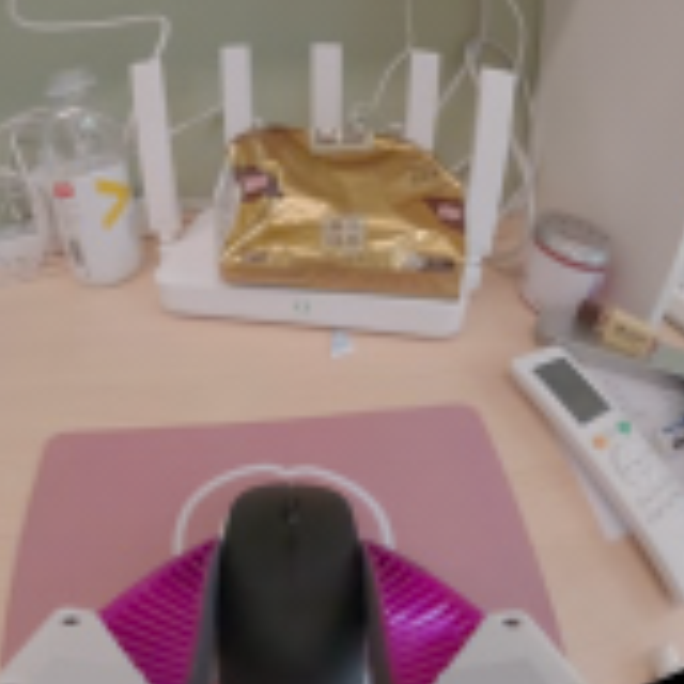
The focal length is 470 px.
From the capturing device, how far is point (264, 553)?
13.1cm

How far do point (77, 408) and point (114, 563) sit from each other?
0.373 ft

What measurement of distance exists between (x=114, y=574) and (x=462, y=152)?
19.20 inches

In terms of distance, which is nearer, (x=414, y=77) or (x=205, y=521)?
(x=205, y=521)

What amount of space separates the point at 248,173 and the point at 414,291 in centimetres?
13.1

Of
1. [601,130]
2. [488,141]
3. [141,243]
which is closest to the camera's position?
[488,141]

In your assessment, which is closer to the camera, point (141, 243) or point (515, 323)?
point (515, 323)

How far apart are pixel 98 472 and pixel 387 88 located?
1.367ft

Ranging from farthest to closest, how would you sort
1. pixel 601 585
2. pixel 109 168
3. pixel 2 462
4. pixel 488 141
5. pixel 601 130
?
pixel 601 130 > pixel 109 168 > pixel 488 141 > pixel 2 462 > pixel 601 585

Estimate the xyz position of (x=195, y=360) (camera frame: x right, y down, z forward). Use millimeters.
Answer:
(-96, 12, 296)

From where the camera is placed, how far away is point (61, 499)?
20.6cm

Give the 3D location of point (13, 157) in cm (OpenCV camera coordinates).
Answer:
(-34.3, -20.8, 38.0)

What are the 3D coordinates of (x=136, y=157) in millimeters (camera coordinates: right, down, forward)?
(-175, -166, 361)

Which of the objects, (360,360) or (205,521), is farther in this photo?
(360,360)

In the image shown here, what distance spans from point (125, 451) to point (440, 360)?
20.6 cm

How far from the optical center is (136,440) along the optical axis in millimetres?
242

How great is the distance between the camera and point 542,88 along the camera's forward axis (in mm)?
411

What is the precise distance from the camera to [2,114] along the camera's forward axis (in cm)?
34.8

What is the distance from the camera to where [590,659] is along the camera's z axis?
6.16 inches

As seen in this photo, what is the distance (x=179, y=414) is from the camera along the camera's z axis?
260mm

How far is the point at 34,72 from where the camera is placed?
1.087 ft

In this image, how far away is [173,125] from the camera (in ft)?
1.329

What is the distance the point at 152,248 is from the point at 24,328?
142 mm
